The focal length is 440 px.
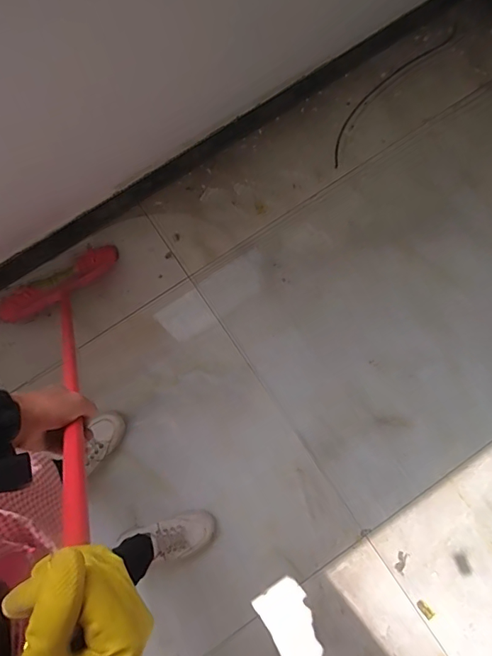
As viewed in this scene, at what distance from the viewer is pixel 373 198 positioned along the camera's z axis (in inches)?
48.88

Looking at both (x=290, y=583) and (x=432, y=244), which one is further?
(x=432, y=244)

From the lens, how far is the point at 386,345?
1154mm

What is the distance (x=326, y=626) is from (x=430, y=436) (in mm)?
517

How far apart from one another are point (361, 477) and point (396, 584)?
0.838ft

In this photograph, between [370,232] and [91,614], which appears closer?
[91,614]

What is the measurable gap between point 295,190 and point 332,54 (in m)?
0.356

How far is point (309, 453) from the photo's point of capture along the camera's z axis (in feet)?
3.667

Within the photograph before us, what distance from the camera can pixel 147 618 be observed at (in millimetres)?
273

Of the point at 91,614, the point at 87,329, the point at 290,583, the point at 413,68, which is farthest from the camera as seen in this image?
the point at 413,68

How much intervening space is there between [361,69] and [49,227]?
1006 mm

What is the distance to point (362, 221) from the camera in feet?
4.045

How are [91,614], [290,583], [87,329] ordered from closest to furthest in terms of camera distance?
1. [91,614]
2. [290,583]
3. [87,329]

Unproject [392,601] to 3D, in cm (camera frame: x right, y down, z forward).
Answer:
(35.1, 65.5, 105.3)

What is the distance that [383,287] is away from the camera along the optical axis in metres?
1.189

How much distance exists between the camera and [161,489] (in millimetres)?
1093

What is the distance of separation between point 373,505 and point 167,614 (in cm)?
55.6

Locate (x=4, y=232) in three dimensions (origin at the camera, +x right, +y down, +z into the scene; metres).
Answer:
(-0.559, -0.223, 1.018)

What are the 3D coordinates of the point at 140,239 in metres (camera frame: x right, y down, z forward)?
(-0.292, -0.245, 1.210)

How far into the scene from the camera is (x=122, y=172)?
3.515ft

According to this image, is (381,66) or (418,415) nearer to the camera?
(418,415)

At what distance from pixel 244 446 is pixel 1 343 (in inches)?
28.93

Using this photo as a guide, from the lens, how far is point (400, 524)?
108.4cm
